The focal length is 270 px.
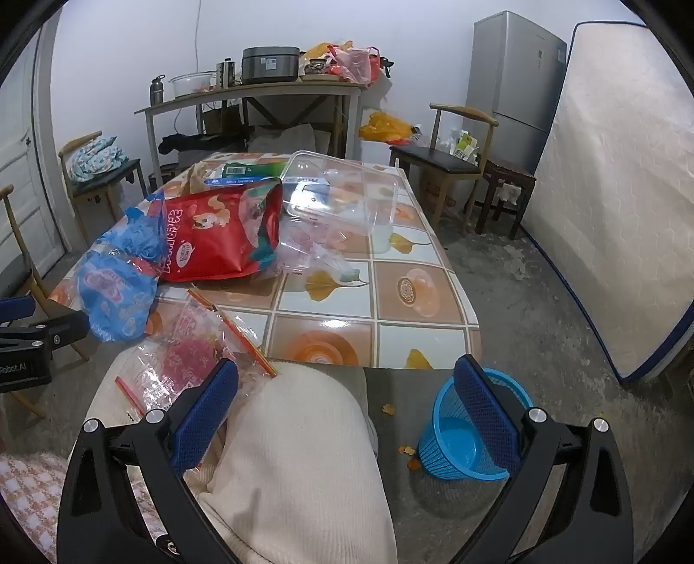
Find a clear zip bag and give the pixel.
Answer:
[183,364]

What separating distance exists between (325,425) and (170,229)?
302 millimetres

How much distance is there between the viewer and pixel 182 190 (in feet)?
1.12

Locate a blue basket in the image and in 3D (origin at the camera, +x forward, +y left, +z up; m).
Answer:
(459, 447), at (0.514, -0.277, -0.384)

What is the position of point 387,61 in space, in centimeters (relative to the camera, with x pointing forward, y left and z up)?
(146.5, -33.0, 168.5)

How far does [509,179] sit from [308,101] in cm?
149.1

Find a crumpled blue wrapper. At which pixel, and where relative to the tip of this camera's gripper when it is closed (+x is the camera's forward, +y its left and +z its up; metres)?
[119, 282], offset (0.110, 0.269, 0.042)

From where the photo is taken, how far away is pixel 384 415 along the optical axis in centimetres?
62.3

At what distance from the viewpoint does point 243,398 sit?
0.653 ft

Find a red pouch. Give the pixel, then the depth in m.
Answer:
(212, 242), 0.280 m

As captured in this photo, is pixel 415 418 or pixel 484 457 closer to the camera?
pixel 484 457

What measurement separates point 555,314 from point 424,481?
0.97 metres

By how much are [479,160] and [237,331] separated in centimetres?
158.2

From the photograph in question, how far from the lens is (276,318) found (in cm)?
24.9

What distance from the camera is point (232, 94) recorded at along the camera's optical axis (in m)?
0.90

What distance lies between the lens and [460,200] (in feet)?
4.92

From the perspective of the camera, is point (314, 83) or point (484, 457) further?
point (314, 83)

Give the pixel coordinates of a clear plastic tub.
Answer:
[347, 195]

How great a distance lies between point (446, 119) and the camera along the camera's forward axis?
1899 millimetres

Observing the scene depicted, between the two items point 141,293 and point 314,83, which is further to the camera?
point 314,83

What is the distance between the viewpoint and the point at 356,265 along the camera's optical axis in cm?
31.8

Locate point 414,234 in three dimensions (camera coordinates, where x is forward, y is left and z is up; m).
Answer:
(0.388, -0.106, 0.078)
